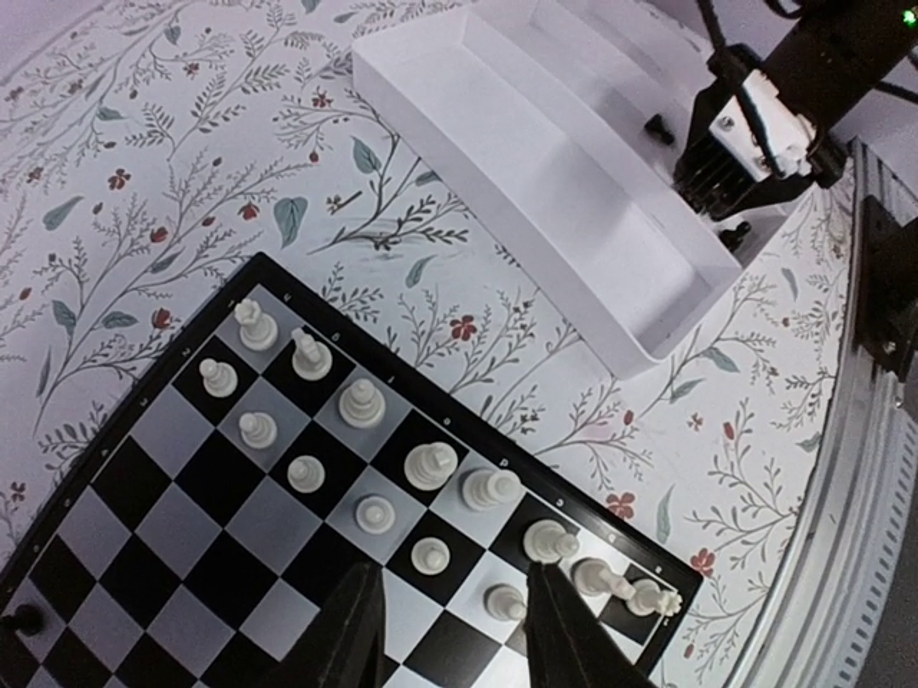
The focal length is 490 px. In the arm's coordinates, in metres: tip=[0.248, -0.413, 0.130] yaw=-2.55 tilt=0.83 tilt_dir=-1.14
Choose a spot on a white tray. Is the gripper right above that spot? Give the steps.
White tray: pixel (514, 93)
Going straight down, the gripper lands at: (414, 553)
Gap right in the picture ≈ 0.061 m
Gap up in the picture ≈ 0.289 m
Picture right, in the arm's axes = (cos(yaw), sin(yaw)) = (cos(-2.55), sin(-2.55)) = (-0.830, -0.558)
Picture up, in the arm's axes = (-sin(yaw), cos(yaw)) = (0.558, -0.830)
Move = gap right × picture right + gap up × picture up = 0.061 × (-0.830, -0.558) + 0.289 × (0.558, -0.830) = (0.111, -0.274) m
Goal = tip + move = (0.248, -0.413) + (0.111, -0.274) = (0.359, -0.687) m
Distance to move = √(0.111² + (-0.274)²) = 0.296 m
Lined up (within 0.02 m)? 0.296 ≥ 0.02, so no
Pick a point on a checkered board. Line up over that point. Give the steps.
Checkered board: pixel (177, 566)
Going straight down, the gripper lands at: (414, 553)
Gap right in the picture ≈ -0.103 m
Gap up in the picture ≈ -0.015 m
Picture right, in the arm's axes = (cos(yaw), sin(yaw)) = (cos(-2.55), sin(-2.55)) = (-0.830, -0.558)
Picture up, in the arm's axes = (-sin(yaw), cos(yaw)) = (0.558, -0.830)
Move = gap right × picture right + gap up × picture up = -0.103 × (-0.830, -0.558) + (-0.015) × (0.558, -0.830) = (0.077, 0.070) m
Goal = tip + move = (0.248, -0.413) + (0.077, 0.070) = (0.325, -0.343) m
Distance to move = √(0.077² + 0.070²) = 0.104 m
Lined up before the move (within 0.02 m)? 0.104 ≥ 0.02, so no
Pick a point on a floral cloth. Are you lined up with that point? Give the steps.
Floral cloth: pixel (187, 136)
Going straight down, the gripper lands at: (414, 553)
Gap right in the picture ≈ -0.155 m
Gap up in the picture ≈ 0.232 m
Picture right, in the arm's axes = (cos(yaw), sin(yaw)) = (cos(-2.55), sin(-2.55)) = (-0.830, -0.558)
Picture up, in the arm's axes = (-sin(yaw), cos(yaw)) = (0.558, -0.830)
Move = gap right × picture right + gap up × picture up = -0.155 × (-0.830, -0.558) + 0.232 × (0.558, -0.830) = (0.258, -0.106) m
Goal = tip + move = (0.248, -0.413) + (0.258, -0.106) = (0.506, -0.519) m
Distance to move = √(0.258² + (-0.106)²) = 0.279 m
Lined up (within 0.02 m)? 0.279 ≥ 0.02, so no
